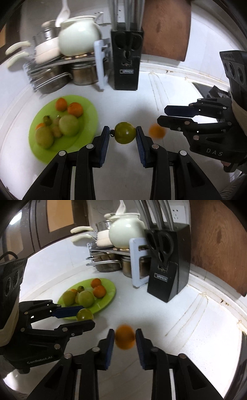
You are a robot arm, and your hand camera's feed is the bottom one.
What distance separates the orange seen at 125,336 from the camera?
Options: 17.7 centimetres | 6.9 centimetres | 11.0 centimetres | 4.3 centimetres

11.0 centimetres

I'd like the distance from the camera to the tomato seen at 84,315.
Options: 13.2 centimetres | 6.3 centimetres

13.2 centimetres

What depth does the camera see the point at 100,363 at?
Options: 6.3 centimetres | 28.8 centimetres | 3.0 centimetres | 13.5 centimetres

6.3 centimetres

